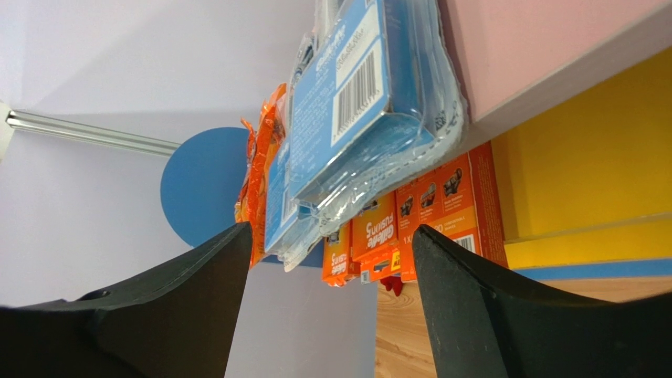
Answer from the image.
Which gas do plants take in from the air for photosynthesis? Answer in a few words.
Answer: Carbon dioxide
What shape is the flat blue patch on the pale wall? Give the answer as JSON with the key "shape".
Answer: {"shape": "round"}
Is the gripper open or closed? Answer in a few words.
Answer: It is open.
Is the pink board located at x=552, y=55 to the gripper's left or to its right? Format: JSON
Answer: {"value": "right"}
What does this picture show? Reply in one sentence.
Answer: A gripper's two dark fingers point toward packaged goods, including blue boxes in clear wrapping and orange boxes, beside pink and yellow surfaces and a pale wall.
